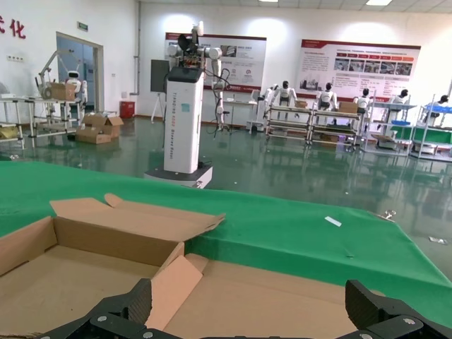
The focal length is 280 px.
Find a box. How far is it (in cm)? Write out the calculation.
Position in the image: (346, 107)
Edges: (340, 106), (357, 108)
Apparent size = sqrt((357 - 340)^2 + (108 - 106)^2) = 17 px
Physical size ≈ 34.5 cm
Depth = focal length * physical size / apparent size = 280 * 34.5 / 17 = 568.2 cm
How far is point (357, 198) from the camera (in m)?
3.150
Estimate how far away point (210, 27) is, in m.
6.441
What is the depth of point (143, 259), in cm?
46.2
